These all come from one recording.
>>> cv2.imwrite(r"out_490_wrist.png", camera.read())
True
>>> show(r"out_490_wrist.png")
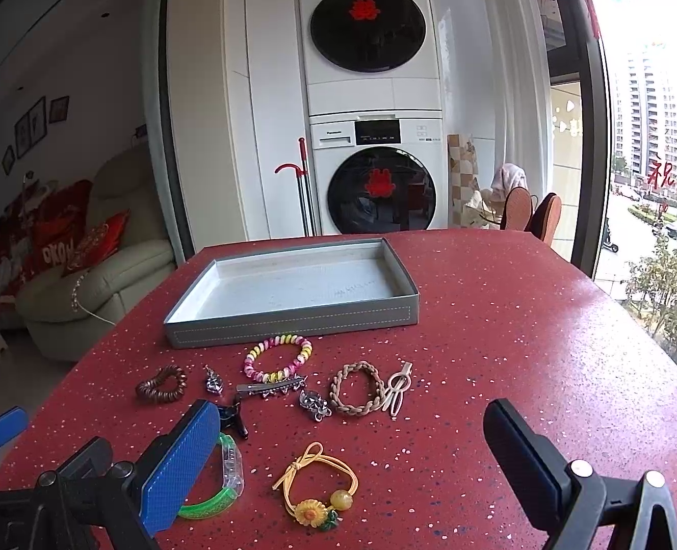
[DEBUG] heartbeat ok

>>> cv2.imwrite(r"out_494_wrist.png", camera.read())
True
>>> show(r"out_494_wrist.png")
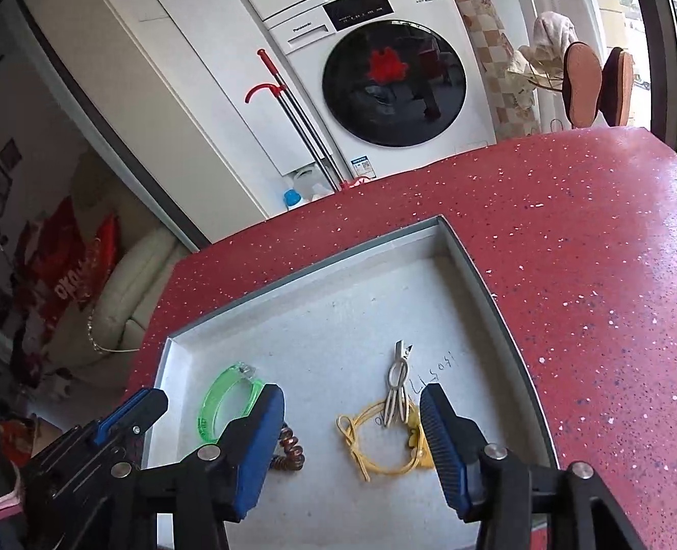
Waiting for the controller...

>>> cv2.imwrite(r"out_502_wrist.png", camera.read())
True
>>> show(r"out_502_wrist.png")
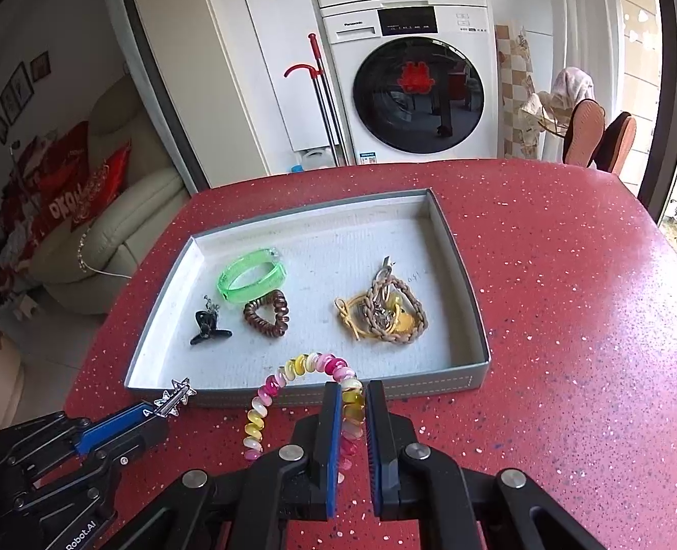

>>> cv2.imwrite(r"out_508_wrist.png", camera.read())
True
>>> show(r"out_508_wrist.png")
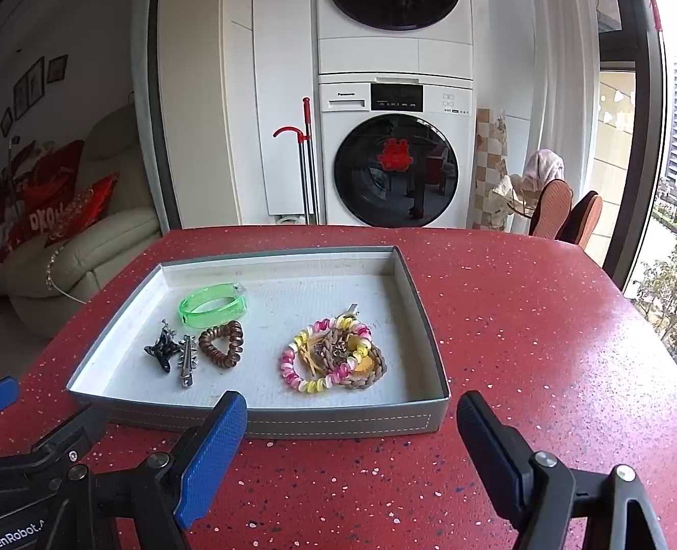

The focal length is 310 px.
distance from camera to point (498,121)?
approx. 1080 mm
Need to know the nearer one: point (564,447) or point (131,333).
point (564,447)
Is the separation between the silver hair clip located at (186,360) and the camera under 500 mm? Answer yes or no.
yes
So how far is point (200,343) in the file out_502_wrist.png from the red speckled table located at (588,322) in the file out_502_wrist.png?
approx. 355 mm
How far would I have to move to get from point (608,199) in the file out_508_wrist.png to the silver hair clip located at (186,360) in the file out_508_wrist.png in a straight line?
approx. 1848 mm
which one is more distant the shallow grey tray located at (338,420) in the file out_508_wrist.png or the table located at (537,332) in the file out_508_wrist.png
the table
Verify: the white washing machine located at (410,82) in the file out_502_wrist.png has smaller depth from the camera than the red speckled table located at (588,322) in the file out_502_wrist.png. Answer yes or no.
no
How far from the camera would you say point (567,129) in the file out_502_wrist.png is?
approx. 654 mm
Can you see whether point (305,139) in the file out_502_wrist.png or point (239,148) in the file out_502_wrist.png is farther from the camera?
point (305,139) in the file out_502_wrist.png
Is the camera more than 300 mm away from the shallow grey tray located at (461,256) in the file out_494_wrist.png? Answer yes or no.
no
